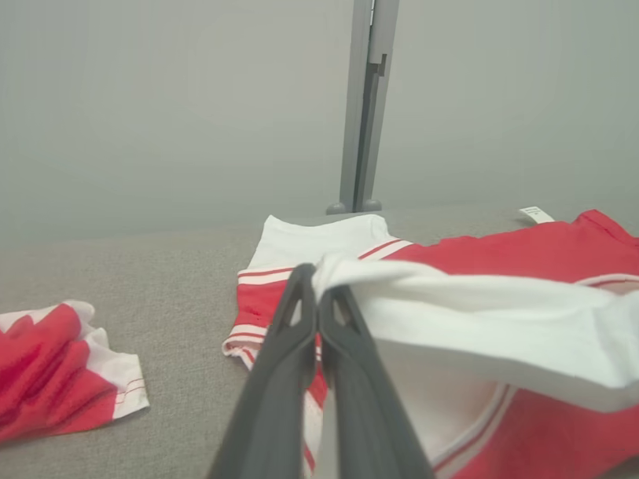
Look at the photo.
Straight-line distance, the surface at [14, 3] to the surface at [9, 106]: thirteen centimetres.
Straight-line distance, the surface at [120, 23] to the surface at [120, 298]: forty-two centimetres.
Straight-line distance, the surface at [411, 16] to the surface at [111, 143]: fifty centimetres.
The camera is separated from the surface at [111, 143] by fifty-eight centimetres.
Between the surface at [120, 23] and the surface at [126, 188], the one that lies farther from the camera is the surface at [126, 188].
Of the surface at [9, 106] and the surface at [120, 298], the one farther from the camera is the surface at [9, 106].
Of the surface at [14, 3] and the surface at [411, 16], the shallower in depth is the surface at [14, 3].
